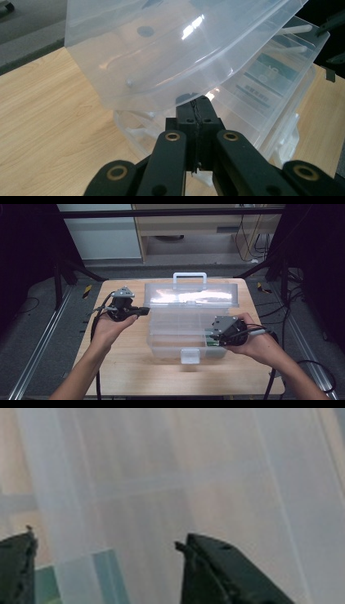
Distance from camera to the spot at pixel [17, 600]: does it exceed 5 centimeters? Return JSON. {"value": true}
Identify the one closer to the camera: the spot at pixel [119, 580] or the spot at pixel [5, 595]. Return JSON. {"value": "spot at pixel [5, 595]"}
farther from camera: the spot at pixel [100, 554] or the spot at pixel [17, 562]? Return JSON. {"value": "spot at pixel [100, 554]"}
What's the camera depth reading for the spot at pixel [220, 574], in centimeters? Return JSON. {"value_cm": 8.9}
